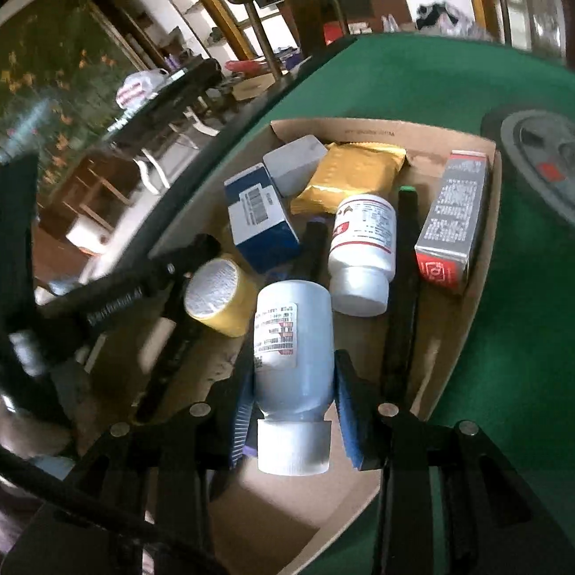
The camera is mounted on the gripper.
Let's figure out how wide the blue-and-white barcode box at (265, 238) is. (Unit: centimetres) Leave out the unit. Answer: 3.4
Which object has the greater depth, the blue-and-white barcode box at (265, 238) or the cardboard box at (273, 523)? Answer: blue-and-white barcode box
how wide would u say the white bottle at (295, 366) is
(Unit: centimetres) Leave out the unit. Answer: 3.0
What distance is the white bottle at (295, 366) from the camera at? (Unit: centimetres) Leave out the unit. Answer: 10.0
